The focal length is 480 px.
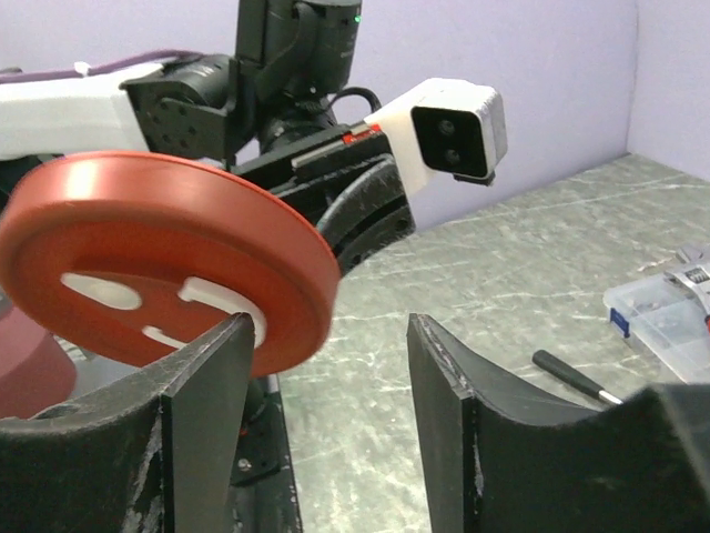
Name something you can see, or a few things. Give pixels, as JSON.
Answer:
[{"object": "clear rectangular case", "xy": [647, 317]}]

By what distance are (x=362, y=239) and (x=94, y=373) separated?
65.8cm

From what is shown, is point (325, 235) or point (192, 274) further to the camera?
point (325, 235)

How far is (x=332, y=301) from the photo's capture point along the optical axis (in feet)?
0.552

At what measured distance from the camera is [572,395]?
490 mm

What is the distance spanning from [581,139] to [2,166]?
0.858 m

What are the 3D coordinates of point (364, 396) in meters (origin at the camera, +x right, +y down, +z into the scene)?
(0.011, 0.152, 0.564)

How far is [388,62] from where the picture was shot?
713 mm

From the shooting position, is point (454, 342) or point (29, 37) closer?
point (454, 342)

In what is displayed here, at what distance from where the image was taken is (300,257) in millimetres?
148

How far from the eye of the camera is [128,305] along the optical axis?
164 mm

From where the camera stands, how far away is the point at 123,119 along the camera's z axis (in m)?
0.335

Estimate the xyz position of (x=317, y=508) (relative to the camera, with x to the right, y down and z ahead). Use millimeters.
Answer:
(-36, 233, 463)

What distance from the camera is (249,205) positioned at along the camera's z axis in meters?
0.138

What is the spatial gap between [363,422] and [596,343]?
274 millimetres

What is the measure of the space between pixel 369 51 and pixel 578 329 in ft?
1.554

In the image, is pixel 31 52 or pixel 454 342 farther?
pixel 31 52

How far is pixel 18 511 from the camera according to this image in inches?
1.98
